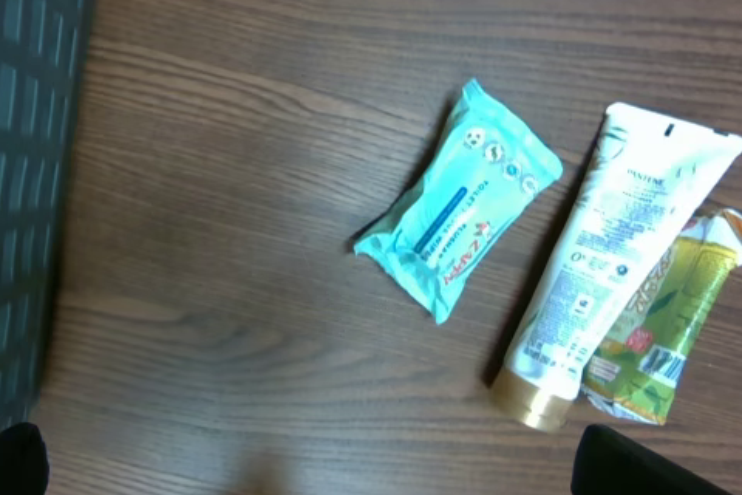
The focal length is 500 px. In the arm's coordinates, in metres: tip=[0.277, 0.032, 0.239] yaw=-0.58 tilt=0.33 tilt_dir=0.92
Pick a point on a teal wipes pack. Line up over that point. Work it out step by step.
Teal wipes pack: pixel (428, 242)
Going straight down, the gripper lands at: (292, 278)
Offset right in the image ≈ 0.084 m
Offset up in the image ≈ 0.027 m
Image right, in the arm's axes = (cos(yaw), sin(yaw)) = (cos(-0.58), sin(-0.58)) = (0.836, -0.548)
Image up, in the arm's axes = (-sin(yaw), cos(yaw)) = (0.548, 0.836)
Move = offset right × image right + offset up × image up = 0.084 × (0.836, -0.548) + 0.027 × (0.548, 0.836) = (0.085, -0.023) m
Target = tip + move = (0.277, 0.032) + (0.085, -0.023) = (0.362, 0.009) m
Distance to move = √(0.085² + (-0.023)²) = 0.088 m
Lined up before moving (within 0.02 m)? 0.088 ≥ 0.02, so no
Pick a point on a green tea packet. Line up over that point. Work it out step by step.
Green tea packet: pixel (634, 368)
Going straight down, the gripper lands at: (292, 278)
Offset right in the image ≈ 0.208 m
Offset up in the image ≈ -0.048 m
Image right, in the arm's axes = (cos(yaw), sin(yaw)) = (cos(-0.58), sin(-0.58)) = (0.836, -0.548)
Image up, in the arm's axes = (-sin(yaw), cos(yaw)) = (0.548, 0.836)
Move = offset right × image right + offset up × image up = 0.208 × (0.836, -0.548) + (-0.048) × (0.548, 0.836) = (0.148, -0.154) m
Target = tip + move = (0.277, 0.032) + (0.148, -0.154) = (0.425, -0.122) m
Distance to move = √(0.148² + (-0.154)²) = 0.214 m
Lined up before moving (within 0.02 m)? 0.214 ≥ 0.02, so no
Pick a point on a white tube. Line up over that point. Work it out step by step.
White tube: pixel (662, 158)
Going straight down, the gripper lands at: (292, 278)
Offset right in the image ≈ 0.229 m
Offset up in the image ≈ 0.081 m
Image right, in the arm's axes = (cos(yaw), sin(yaw)) = (cos(-0.58), sin(-0.58)) = (0.836, -0.548)
Image up, in the arm's axes = (-sin(yaw), cos(yaw)) = (0.548, 0.836)
Move = offset right × image right + offset up × image up = 0.229 × (0.836, -0.548) + 0.081 × (0.548, 0.836) = (0.236, -0.058) m
Target = tip + move = (0.277, 0.032) + (0.236, -0.058) = (0.513, -0.026) m
Distance to move = √(0.236² + (-0.058)²) = 0.243 m
Lined up before moving (within 0.02 m)? 0.243 ≥ 0.02, so no
